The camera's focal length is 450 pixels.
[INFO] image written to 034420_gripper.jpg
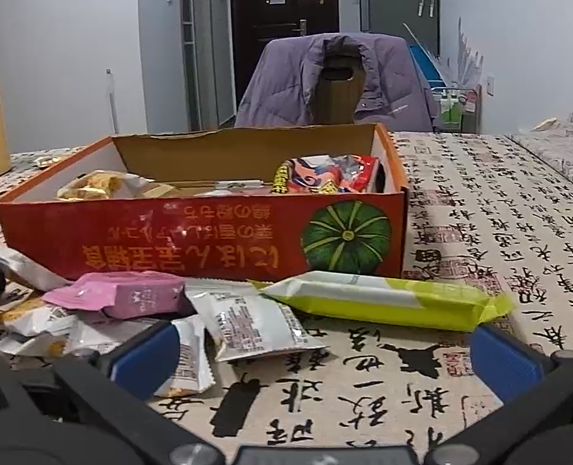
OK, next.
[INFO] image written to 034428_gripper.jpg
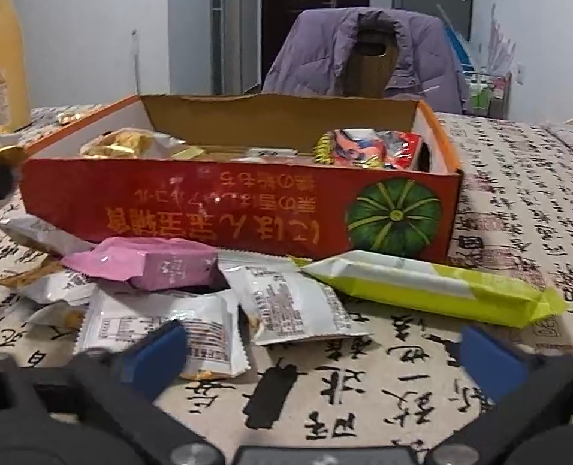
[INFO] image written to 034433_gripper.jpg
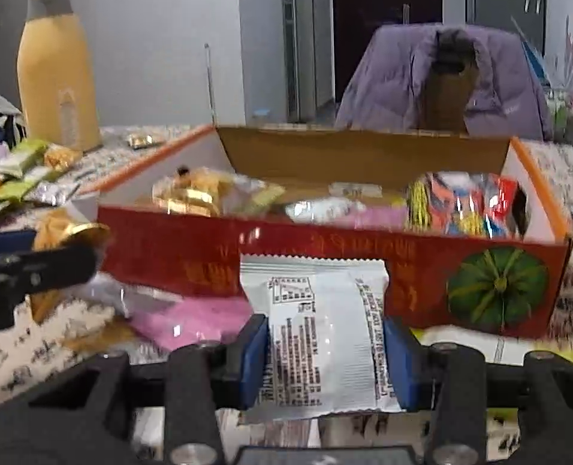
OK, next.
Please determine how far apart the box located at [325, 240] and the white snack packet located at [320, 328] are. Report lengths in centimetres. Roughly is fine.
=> Roughly 12 cm.
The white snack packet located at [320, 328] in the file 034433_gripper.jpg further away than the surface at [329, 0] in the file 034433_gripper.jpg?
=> Nope
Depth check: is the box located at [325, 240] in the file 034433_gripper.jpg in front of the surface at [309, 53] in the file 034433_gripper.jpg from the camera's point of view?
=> Yep
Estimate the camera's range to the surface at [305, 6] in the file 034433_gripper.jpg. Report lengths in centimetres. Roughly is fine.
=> That's 376 cm.
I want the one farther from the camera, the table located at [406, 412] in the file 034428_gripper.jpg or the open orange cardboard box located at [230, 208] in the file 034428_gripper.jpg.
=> The open orange cardboard box, it's more distant.
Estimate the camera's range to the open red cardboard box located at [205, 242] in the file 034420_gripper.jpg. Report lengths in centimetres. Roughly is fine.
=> 30 cm, roughly.
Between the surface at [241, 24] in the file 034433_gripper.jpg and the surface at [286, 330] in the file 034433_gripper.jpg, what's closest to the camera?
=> Pretty sure it's the surface at [286, 330] in the file 034433_gripper.jpg.
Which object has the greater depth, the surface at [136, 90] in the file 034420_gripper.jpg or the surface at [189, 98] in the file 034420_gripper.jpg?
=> The surface at [189, 98] in the file 034420_gripper.jpg is the more distant one.
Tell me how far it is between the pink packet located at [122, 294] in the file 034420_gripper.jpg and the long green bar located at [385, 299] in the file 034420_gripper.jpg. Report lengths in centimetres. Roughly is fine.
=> About 15 cm, straight-line.
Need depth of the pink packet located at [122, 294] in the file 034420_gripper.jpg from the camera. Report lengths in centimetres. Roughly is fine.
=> Depth: 23 cm.
